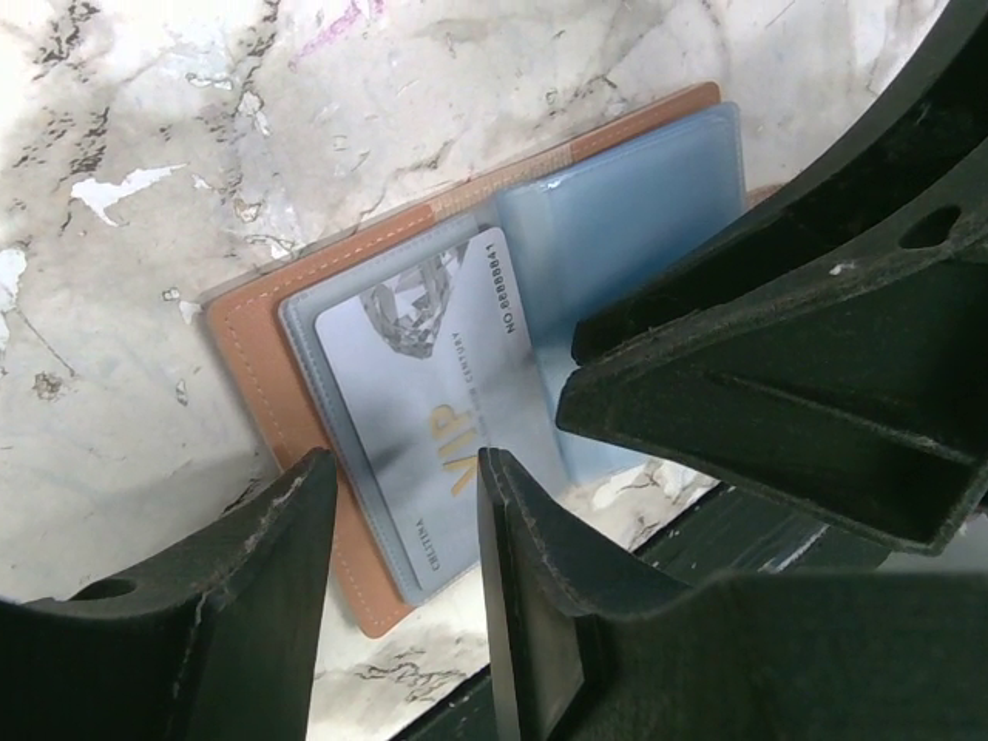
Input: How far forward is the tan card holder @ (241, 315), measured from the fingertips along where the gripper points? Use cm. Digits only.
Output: 2.3
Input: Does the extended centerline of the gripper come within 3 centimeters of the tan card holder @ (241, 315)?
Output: nope
